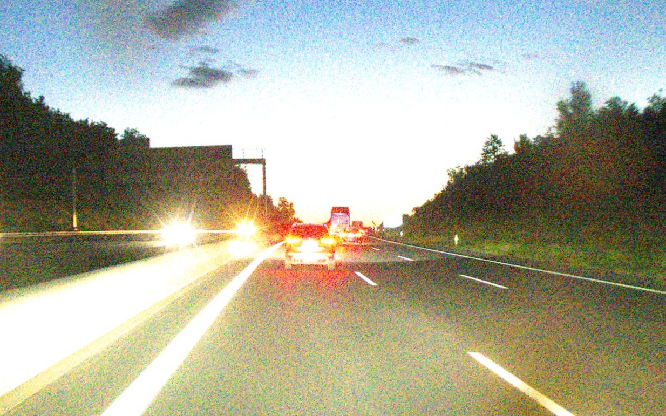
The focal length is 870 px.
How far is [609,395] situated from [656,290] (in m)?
17.4

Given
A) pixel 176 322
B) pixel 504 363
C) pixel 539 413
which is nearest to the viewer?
pixel 539 413

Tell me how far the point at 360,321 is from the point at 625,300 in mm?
8185

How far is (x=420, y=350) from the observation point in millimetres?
11238

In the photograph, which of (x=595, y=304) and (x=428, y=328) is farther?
(x=595, y=304)

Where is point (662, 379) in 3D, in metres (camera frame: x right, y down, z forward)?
(3.49, 1.74, 9.34)

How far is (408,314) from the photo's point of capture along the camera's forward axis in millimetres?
15801

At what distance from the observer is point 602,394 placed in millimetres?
8401

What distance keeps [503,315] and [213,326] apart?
18.4 ft

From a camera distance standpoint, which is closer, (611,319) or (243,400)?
(243,400)

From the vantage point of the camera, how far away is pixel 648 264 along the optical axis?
34332mm

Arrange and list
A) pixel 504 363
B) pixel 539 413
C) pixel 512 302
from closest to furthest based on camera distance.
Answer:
pixel 539 413, pixel 504 363, pixel 512 302

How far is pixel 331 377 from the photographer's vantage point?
902 centimetres

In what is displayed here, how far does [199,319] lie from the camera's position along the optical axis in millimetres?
14121

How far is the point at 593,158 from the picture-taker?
6768 centimetres

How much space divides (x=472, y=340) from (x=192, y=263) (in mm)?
13020

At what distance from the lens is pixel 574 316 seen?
52.8 ft

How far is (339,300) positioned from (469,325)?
15.8 ft

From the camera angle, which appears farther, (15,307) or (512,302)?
(512,302)

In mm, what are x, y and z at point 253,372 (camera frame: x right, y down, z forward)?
(-845, 1669, 9214)

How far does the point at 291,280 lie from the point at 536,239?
32.9 m

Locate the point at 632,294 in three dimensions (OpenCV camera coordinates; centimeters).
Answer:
(744, 207, 2190)

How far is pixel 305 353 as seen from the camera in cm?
1067
